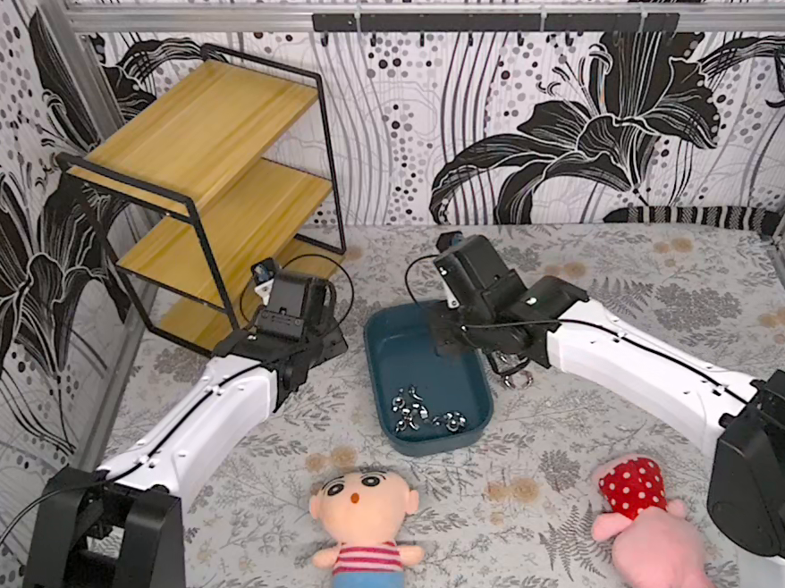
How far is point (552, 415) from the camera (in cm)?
98.9
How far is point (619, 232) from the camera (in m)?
1.242
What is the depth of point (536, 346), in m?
0.630
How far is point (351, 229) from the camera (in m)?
1.260
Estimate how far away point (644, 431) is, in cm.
97.1
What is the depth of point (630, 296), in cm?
113.8
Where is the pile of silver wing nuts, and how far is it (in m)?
(409, 413), 0.979 m
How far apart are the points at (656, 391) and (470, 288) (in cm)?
22.7
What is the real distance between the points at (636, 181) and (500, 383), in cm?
47.3
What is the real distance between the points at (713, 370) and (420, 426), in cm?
51.1
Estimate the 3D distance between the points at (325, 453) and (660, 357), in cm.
55.8
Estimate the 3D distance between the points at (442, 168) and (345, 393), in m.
0.442
